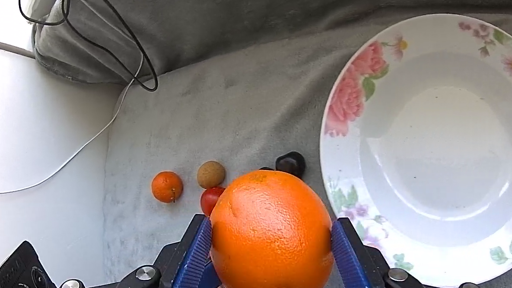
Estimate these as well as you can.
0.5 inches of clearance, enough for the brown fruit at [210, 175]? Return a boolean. False
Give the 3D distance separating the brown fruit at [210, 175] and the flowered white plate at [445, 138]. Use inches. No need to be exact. 8 inches
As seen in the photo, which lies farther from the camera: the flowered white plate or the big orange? The flowered white plate
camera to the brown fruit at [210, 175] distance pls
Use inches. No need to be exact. 10 inches
